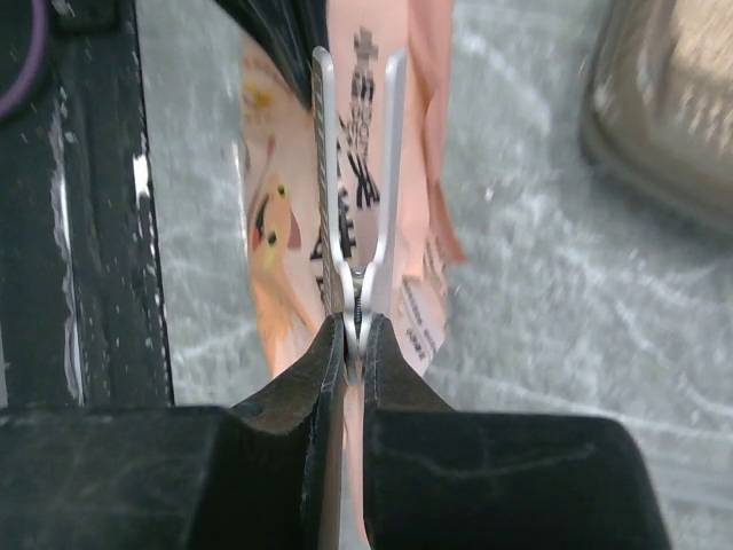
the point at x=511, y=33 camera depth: 35.8 cm
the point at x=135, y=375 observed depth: 33.0 cm
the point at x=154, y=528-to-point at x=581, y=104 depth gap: 32.6 cm
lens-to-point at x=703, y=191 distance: 28.3 cm
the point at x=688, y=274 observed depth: 34.8 cm
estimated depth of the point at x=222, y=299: 33.7 cm
